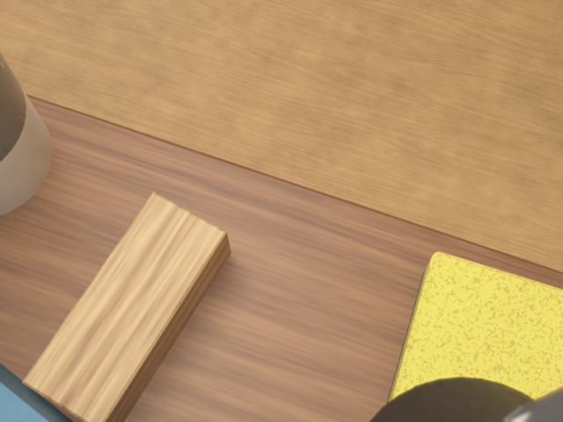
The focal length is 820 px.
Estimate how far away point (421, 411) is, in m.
0.18
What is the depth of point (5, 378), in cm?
29.0
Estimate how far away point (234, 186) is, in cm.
36.7
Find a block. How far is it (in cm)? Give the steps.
Pixel: (131, 313)
Opposite edges: (67, 411), (192, 214)
Apparent size = √((192 − 67)² + (411 − 214)²) = 233 px
True size ≈ 9.0 cm
Distance from the camera = focal length × true size / apparent size = 820 × 9.0 / 233 = 31.7 cm
